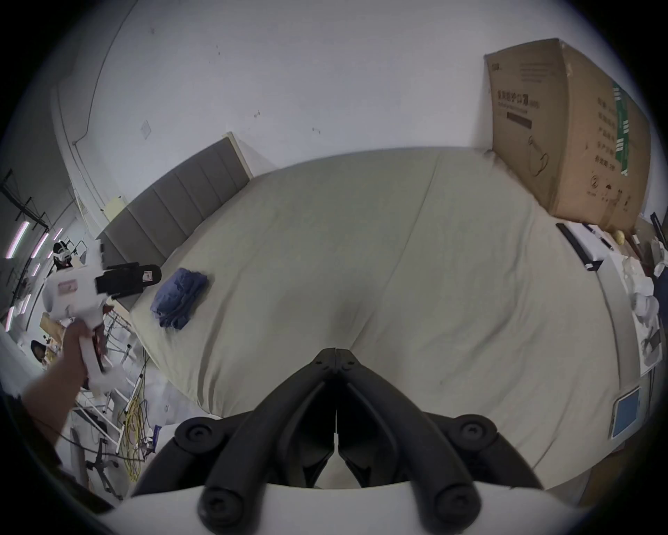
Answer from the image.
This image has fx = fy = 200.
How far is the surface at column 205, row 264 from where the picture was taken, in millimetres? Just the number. 577
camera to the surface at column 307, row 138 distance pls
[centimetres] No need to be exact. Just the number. 98
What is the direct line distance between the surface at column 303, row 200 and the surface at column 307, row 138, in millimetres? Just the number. 592
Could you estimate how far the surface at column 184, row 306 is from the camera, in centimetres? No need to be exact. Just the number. 43
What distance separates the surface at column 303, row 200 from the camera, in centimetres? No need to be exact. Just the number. 67
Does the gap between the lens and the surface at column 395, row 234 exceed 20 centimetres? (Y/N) Y
